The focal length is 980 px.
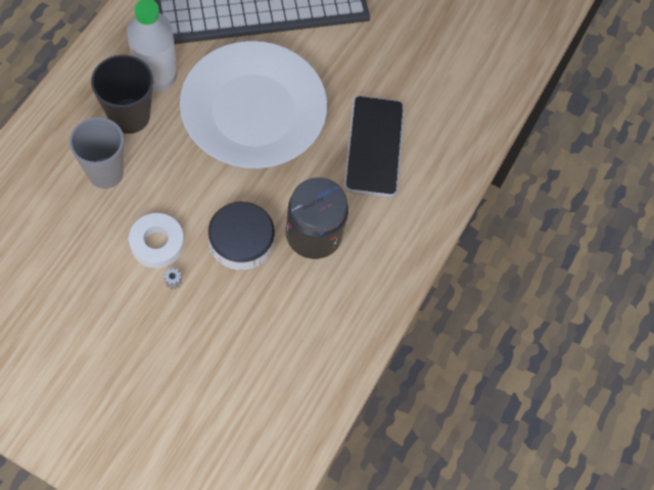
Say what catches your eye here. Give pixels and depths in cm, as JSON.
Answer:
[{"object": "cup", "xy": [99, 147], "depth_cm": 127.5}, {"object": "phone", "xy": [374, 146], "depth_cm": 133.1}, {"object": "jar", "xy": [316, 217], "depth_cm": 118.2}]

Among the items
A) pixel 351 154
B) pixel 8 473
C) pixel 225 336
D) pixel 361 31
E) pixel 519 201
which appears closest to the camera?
pixel 225 336

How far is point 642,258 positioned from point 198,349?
1367 millimetres

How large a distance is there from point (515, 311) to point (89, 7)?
4.127 ft

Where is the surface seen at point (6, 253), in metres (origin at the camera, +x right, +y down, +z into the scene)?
(-0.405, 0.011, 1.240)

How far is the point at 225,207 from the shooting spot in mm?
1250

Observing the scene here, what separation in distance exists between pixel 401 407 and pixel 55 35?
1210 mm

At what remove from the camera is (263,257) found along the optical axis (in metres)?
1.240

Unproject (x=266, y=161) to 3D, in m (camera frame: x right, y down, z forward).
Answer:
(-0.080, -0.110, 1.297)

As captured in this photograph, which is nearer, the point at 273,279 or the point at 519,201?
the point at 273,279

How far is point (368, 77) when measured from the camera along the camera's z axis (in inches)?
54.46

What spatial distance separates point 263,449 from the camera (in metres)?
1.170

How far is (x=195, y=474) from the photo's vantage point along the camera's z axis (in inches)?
45.37

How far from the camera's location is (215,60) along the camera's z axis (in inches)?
53.27

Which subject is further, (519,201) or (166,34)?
(519,201)

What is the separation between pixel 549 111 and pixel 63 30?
119.3cm

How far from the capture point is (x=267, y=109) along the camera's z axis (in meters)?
1.345

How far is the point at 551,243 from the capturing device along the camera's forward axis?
7.373 feet
